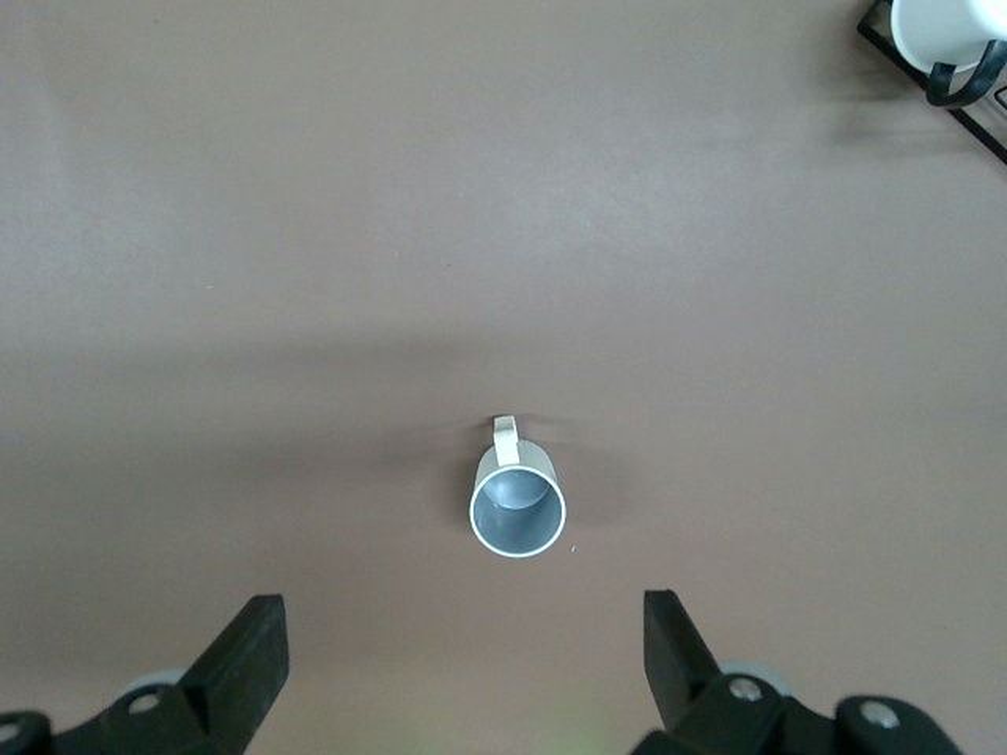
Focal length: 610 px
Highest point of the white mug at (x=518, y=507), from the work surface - 9.1 cm
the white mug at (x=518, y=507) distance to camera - 61.4 cm
